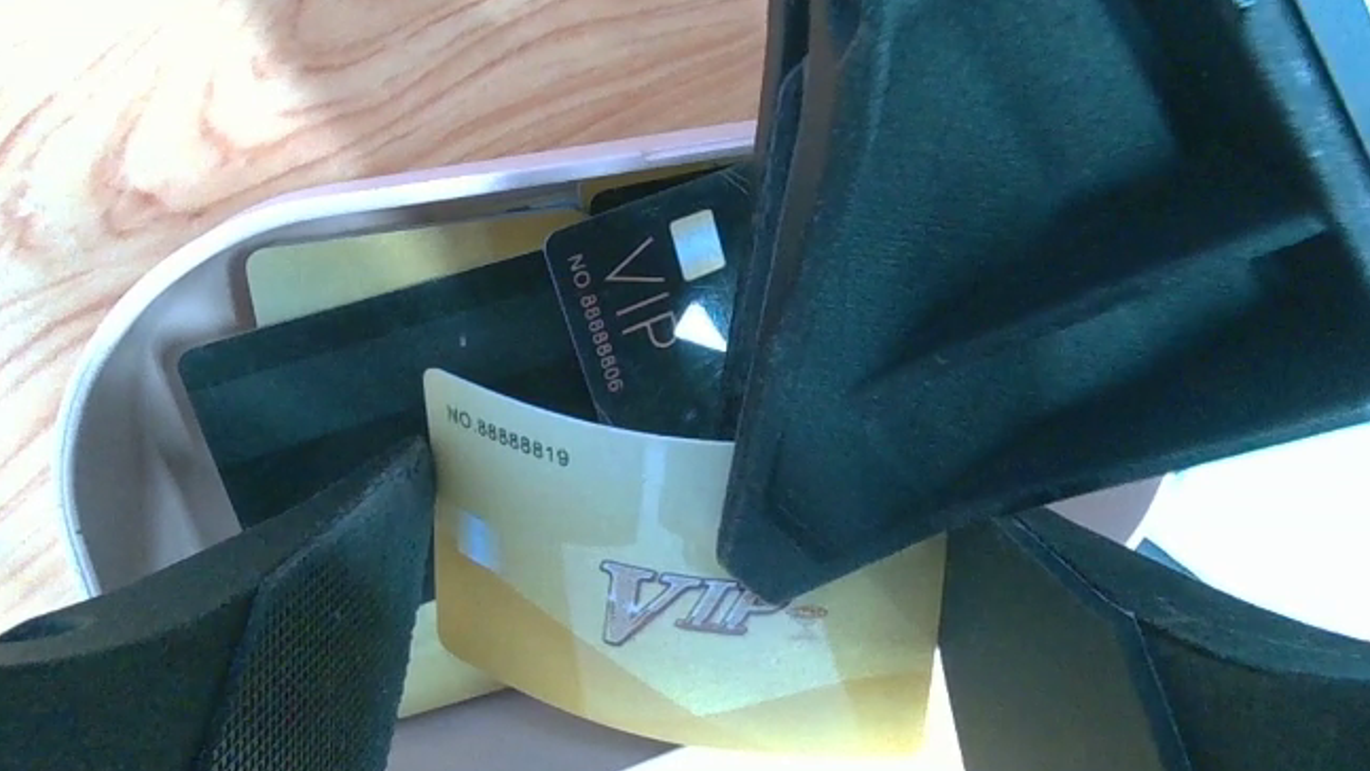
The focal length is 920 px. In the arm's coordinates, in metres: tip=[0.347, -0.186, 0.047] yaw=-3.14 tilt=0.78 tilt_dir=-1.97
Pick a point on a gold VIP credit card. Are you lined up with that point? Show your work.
Gold VIP credit card: at (598, 613)
Going straight down, the gripper lands at: (687, 451)
Offset right in the picture ~ -0.018 m
Offset up in the picture ~ -0.019 m
Picture right, in the arm's axes = (cos(yaw), sin(yaw)) = (cos(-3.14), sin(-3.14)) = (-1.000, -0.002)
Picture up, in the arm's axes = (-sin(yaw), cos(yaw)) = (0.002, -1.000)
Move = offset right * picture right + offset up * picture up = -0.018 * (-1.000, -0.002) + (-0.019) * (0.002, -1.000) = (0.018, 0.019) m
Goal = tip + move = (0.347, -0.186) + (0.018, 0.019) = (0.365, -0.167) m
Length of the move = sqrt(0.018**2 + 0.019**2) = 0.026 m
Lined up (within 0.02 m)? 0.026 >= 0.02, so no
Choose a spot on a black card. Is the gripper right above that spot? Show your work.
Black card: at (646, 259)
Going straight down, the gripper lands at: (687, 451)
Offset right in the picture ~ -0.002 m
Offset up in the picture ~ 0.030 m
Picture right, in the arm's axes = (cos(yaw), sin(yaw)) = (cos(-3.14), sin(-3.14)) = (-1.000, -0.002)
Picture up, in the arm's axes = (-sin(yaw), cos(yaw)) = (0.002, -1.000)
Move = offset right * picture right + offset up * picture up = -0.002 * (-1.000, -0.002) + 0.030 * (0.002, -1.000) = (0.002, -0.030) m
Goal = tip + move = (0.347, -0.186) + (0.002, -0.030) = (0.349, -0.216) m
Length of the move = sqrt(0.002**2 + (-0.030)**2) = 0.030 m
Lined up (within 0.02 m)? 0.030 >= 0.02, so no
